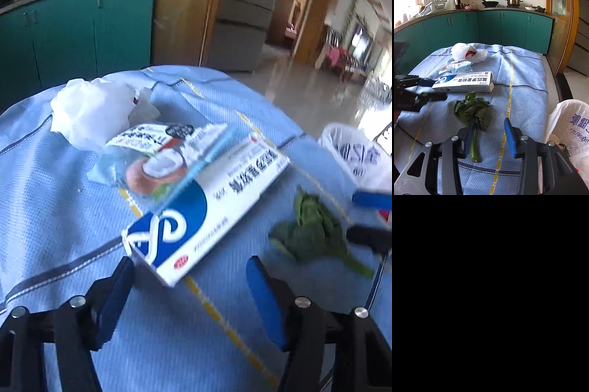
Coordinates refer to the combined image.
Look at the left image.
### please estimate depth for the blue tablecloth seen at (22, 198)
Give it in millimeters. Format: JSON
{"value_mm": 129}

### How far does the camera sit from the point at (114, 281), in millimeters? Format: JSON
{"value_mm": 85}

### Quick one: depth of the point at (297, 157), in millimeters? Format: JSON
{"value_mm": 214}

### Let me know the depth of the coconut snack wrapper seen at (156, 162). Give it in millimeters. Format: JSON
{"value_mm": 118}

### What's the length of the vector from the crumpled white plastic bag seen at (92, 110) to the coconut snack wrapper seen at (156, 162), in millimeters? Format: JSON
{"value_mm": 69}

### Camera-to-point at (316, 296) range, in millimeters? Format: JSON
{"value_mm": 122}

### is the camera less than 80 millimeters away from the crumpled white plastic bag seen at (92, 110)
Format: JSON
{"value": false}

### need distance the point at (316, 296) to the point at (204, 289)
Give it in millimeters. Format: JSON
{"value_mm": 81}

